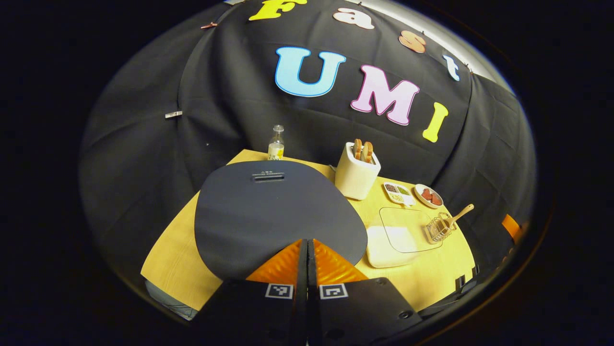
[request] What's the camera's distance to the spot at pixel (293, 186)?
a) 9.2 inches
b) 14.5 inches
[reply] a
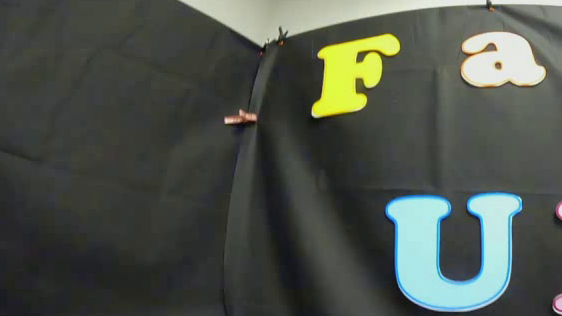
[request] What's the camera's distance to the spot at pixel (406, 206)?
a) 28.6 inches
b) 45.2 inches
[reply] a
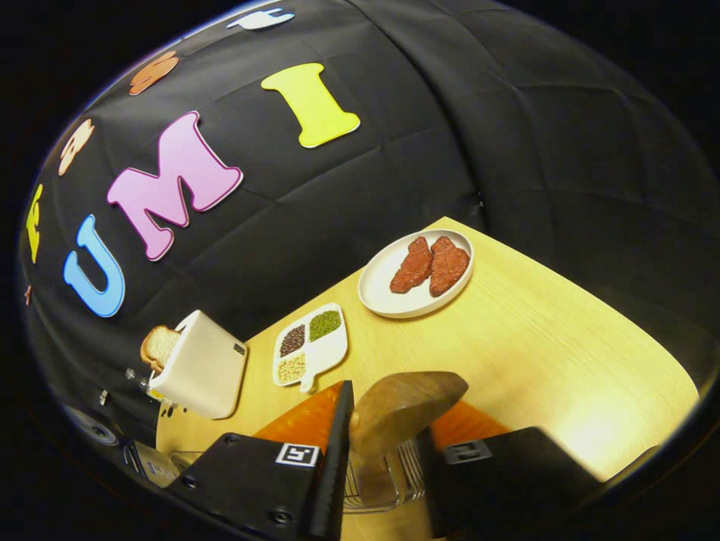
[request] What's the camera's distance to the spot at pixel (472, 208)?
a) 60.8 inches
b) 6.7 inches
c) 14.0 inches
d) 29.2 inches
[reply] d
